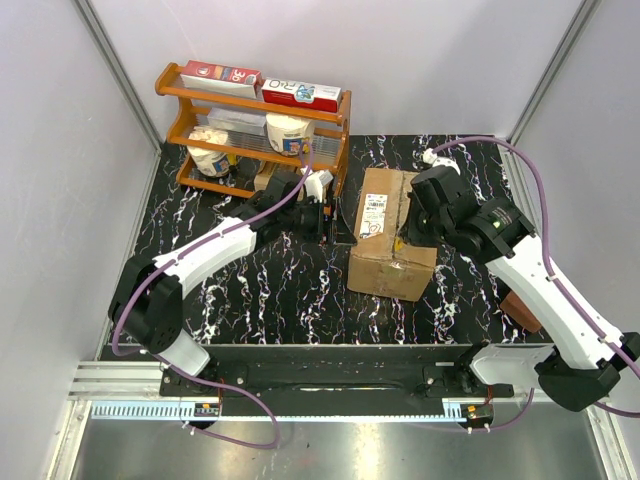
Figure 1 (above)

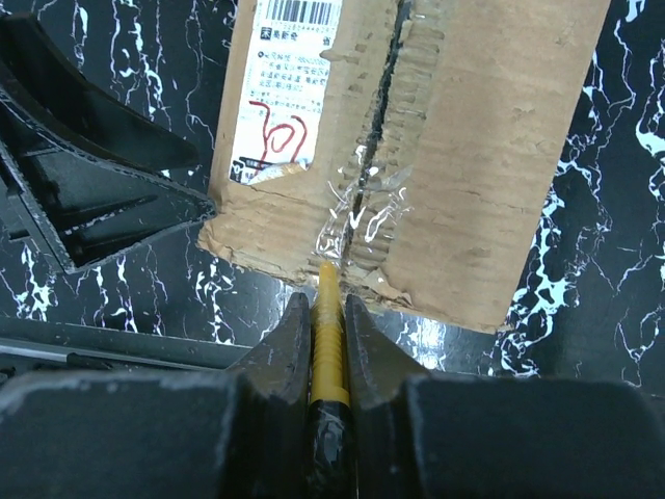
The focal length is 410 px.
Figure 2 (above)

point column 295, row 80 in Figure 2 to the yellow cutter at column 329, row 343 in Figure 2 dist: 0.163 meters
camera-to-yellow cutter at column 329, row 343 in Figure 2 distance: 0.111 meters
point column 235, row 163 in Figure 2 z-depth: 0.238 meters
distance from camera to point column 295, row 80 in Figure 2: 0.220 meters
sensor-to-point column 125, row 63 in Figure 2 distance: 0.447 meters
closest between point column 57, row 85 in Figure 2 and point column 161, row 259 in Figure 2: point column 57, row 85 in Figure 2
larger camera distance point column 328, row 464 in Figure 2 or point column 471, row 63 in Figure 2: point column 471, row 63 in Figure 2
